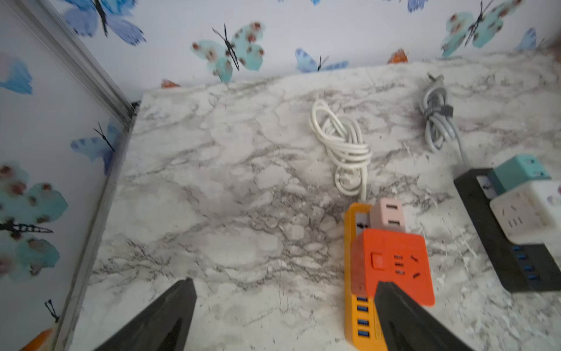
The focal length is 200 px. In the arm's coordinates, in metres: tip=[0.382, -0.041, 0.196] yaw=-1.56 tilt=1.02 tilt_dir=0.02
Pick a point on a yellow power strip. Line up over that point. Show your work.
Yellow power strip: at (363, 329)
Going straight down, the gripper lands at: (286, 301)
Gap right in the picture ~ 0.085 m
Gap up in the picture ~ -0.027 m
Picture right, in the arm's axes = (cos(yaw), sin(yaw)) = (cos(-1.56), sin(-1.56)) = (0.011, -1.000)
Picture up, in the arm's axes = (-sin(yaw), cos(yaw)) = (1.000, 0.011)
Move = gap right * picture right + gap up * picture up = 0.085 * (0.011, -1.000) + (-0.027) * (1.000, 0.011) = (-0.026, -0.085) m
Target = tip + move = (0.382, -0.041) + (-0.026, -0.085) = (0.356, -0.126) m
Distance to move = sqrt((-0.026)**2 + (-0.085)**2) = 0.089 m
Lined up before the move (within 0.02 m)? 0.089 >= 0.02, so no
